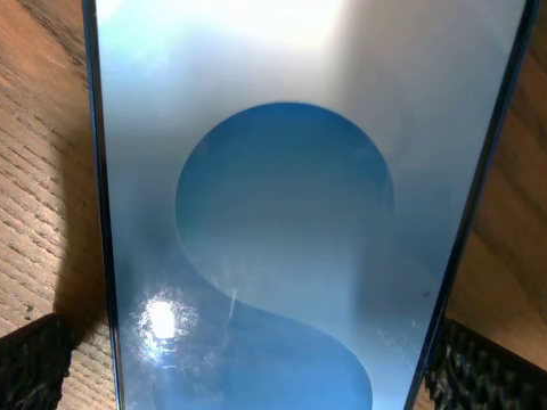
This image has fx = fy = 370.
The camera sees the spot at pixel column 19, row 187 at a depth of 0.08 metres.
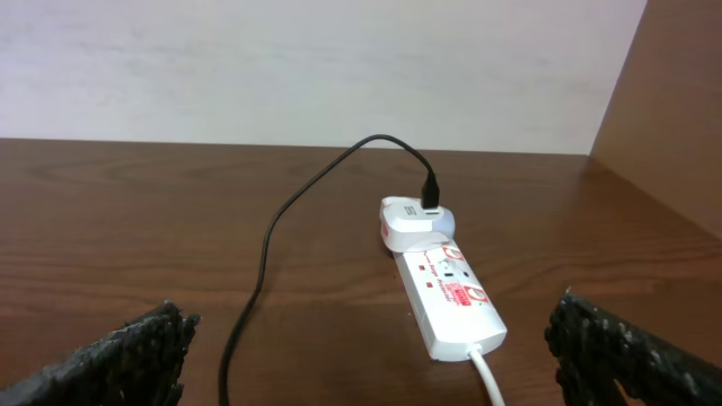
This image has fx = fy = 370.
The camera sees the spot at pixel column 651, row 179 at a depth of 0.56 metres.
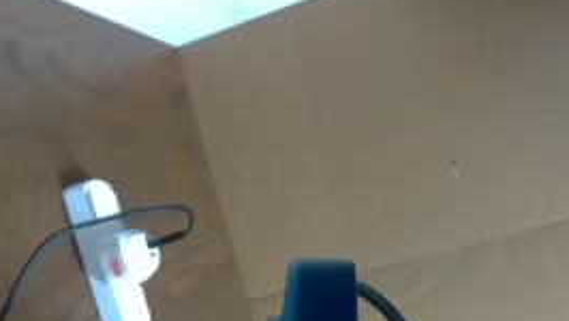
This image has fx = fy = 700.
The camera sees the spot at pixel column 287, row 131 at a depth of 1.05 metres.
